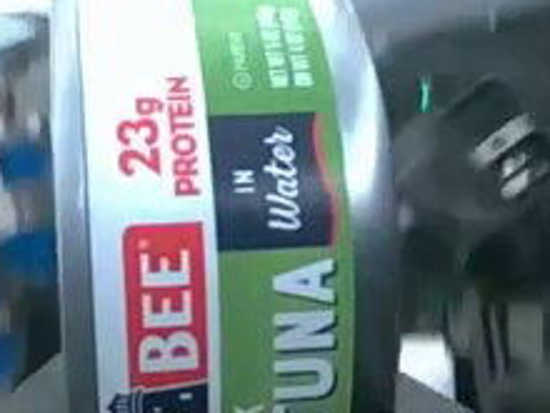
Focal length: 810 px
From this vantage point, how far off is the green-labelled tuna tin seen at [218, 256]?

~3.2 in

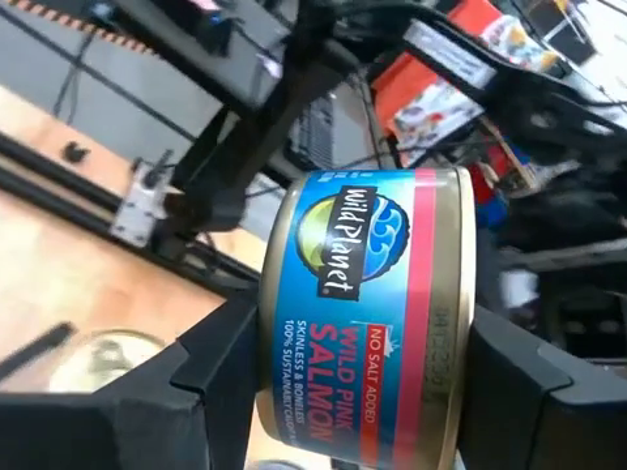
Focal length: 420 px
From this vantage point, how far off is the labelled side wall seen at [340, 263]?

~3.6 in

